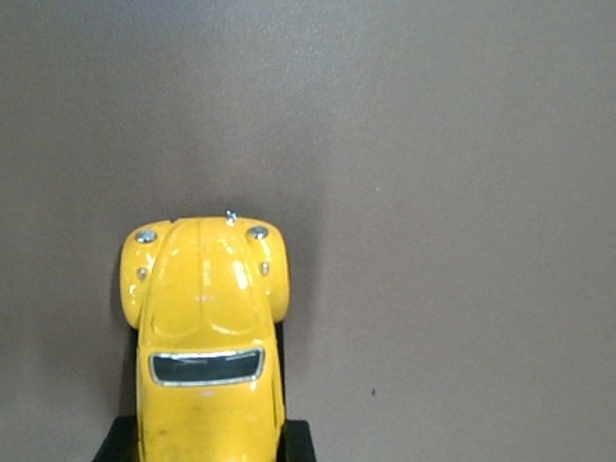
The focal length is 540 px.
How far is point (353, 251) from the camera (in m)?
0.18
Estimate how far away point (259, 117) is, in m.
0.17
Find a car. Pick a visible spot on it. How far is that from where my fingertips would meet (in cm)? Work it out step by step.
Where the fingertips would meet: at (214, 450), depth ≈ 16.4 cm
Car: at (205, 282), depth ≈ 14.3 cm
Forward = object depth − fingertip depth = 14.3 − 16.4 = -2.1 cm
Right of the fingertips ≈ -0.1 cm
Down from the fingertips ≈ -5.2 cm
Distance = √(forward² + right² + down²) = √((-2.1)² + (-0.1)² + (-5.2)²) = 5.6 cm
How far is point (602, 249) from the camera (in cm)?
19.2
